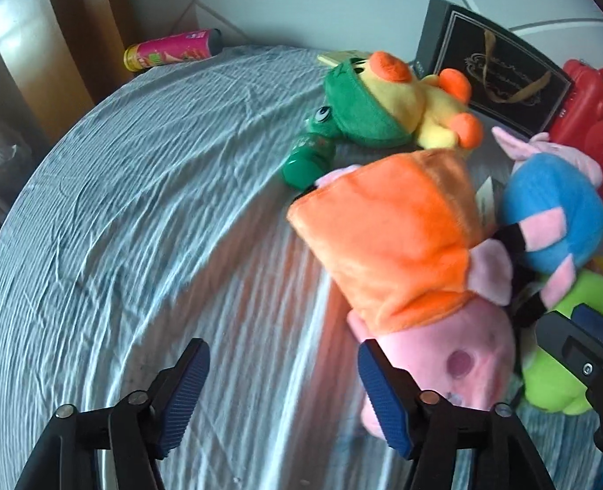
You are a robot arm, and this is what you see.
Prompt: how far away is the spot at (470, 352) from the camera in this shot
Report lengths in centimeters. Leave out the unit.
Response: 11.4

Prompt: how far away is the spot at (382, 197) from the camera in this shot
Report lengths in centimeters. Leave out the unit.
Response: 14.4

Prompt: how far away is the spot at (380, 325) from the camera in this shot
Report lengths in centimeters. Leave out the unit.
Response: 14.3

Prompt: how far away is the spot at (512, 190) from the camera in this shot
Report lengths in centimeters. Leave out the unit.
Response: 16.4

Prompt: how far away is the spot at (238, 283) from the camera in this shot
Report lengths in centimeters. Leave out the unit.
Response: 20.0

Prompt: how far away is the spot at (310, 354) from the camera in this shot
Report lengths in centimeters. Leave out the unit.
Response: 17.6

